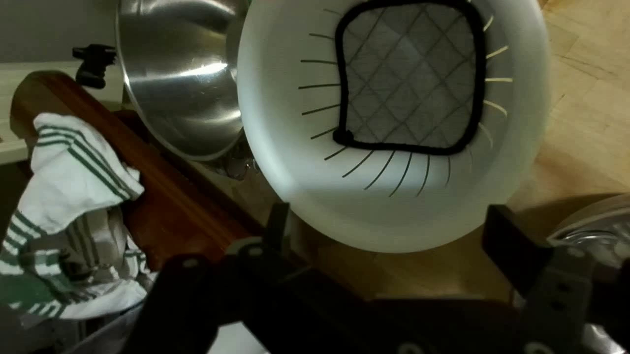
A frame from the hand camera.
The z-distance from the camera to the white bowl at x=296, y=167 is 14.6 inches.
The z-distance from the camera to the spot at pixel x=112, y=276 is 18.2 inches.
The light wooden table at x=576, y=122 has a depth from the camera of 13.5 inches.
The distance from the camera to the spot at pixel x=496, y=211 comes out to 5.9 inches.
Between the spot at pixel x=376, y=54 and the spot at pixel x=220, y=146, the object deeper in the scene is the spot at pixel x=220, y=146.
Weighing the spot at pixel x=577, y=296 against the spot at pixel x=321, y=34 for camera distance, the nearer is the spot at pixel x=577, y=296.
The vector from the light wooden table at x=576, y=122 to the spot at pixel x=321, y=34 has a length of 10.4 inches.
